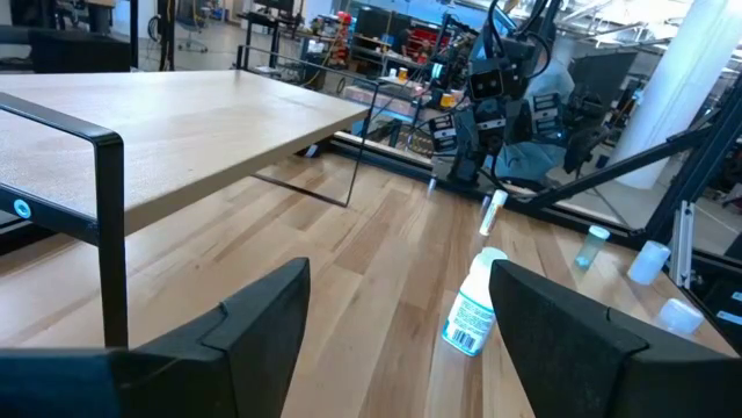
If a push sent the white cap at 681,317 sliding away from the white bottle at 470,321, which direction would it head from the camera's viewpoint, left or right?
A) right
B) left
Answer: A
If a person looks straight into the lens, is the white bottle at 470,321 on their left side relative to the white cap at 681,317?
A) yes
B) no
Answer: B
